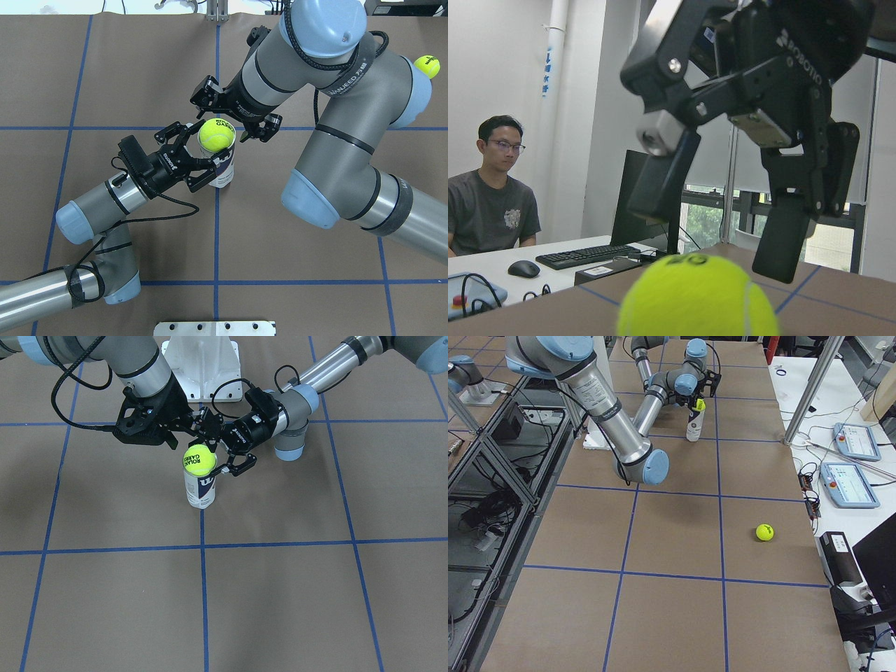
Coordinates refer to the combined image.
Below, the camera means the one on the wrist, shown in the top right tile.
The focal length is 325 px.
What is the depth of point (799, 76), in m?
0.166
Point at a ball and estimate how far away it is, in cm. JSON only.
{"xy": [696, 298], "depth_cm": 11.2}
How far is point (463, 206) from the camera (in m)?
1.417
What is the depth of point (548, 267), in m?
1.161
